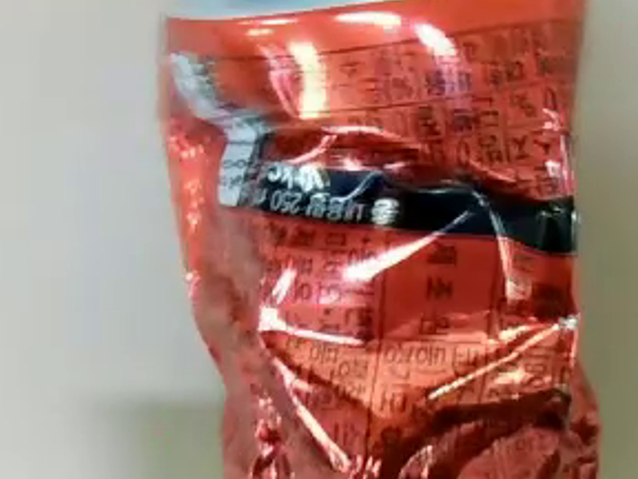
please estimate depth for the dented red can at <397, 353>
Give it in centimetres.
It's roughly 9.5 centimetres from the lens.
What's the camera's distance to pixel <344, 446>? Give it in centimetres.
It's 9.5 centimetres away.
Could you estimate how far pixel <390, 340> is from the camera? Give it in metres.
The camera is 0.095 metres from pixel <390, 340>.
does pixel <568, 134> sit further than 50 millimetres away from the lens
yes
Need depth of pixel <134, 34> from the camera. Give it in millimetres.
139 millimetres, roughly.
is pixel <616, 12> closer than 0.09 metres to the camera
no
